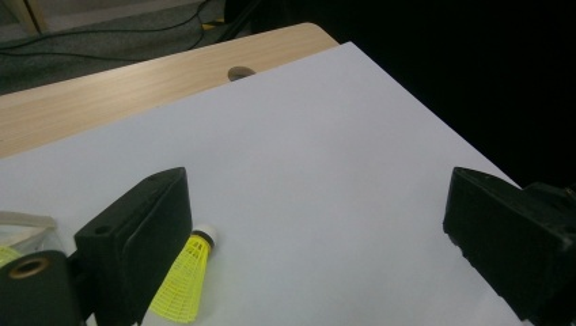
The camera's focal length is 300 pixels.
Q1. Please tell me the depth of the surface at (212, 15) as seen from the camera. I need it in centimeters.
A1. ~164.0 centimeters

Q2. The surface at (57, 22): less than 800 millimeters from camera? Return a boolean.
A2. false

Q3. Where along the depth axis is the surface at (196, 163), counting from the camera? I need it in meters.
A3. ~0.333 meters

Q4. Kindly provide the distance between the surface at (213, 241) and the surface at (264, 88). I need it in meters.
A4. ~0.246 meters

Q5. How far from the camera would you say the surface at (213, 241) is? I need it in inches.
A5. ~10.7 inches

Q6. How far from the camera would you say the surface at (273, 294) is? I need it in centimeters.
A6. ~28.0 centimeters

